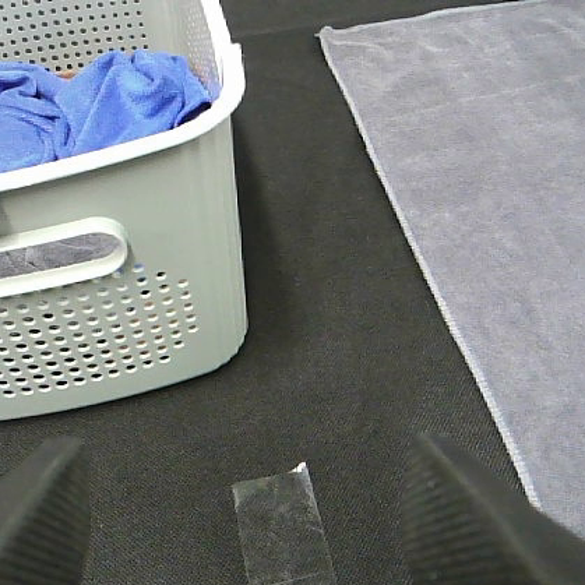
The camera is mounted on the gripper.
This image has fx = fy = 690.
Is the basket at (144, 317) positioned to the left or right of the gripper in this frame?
left

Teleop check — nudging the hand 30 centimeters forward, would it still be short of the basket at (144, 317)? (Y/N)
N

